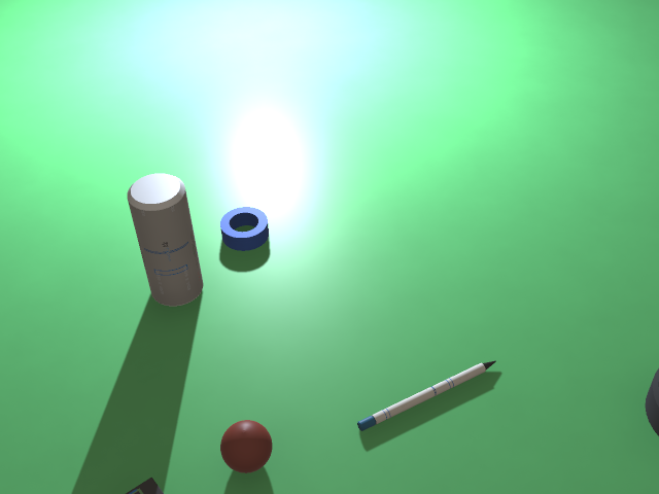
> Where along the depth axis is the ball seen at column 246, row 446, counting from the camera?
Maybe 65.5 cm.
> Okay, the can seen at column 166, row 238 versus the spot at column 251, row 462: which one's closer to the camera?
Looks like the spot at column 251, row 462.
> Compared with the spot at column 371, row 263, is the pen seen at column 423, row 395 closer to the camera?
yes
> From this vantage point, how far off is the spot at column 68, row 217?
Somewhere near 93.0 cm.
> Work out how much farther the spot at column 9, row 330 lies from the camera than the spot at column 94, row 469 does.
Approximately 11.8 cm.
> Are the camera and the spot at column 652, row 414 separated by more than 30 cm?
yes
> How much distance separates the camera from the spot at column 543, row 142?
101.5 cm from the camera.
